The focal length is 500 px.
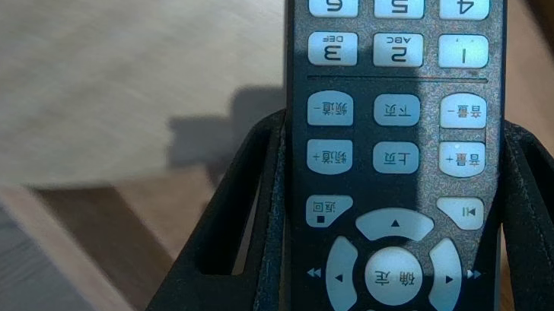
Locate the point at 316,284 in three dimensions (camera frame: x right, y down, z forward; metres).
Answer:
(0.007, 0.022, 0.086)

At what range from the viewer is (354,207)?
3.34 inches

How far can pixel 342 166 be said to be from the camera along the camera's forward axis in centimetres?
8.5

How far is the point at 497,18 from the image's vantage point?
7.9 cm

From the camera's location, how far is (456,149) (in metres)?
0.081

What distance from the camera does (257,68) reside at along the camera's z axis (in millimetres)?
197

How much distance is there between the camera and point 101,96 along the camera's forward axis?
0.200m

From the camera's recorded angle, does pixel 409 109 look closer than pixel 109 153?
Yes

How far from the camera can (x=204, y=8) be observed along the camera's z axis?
194mm

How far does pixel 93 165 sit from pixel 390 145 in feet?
0.491

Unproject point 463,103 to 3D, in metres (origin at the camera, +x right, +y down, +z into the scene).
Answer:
(0.032, -0.009, 0.081)

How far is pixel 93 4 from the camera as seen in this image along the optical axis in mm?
195

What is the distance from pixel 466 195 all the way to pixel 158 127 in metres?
0.144

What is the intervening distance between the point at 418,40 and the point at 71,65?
0.155m

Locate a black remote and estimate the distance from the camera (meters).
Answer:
(393,19), 0.082 meters

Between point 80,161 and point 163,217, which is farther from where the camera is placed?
point 163,217

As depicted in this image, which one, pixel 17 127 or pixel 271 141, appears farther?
pixel 17 127
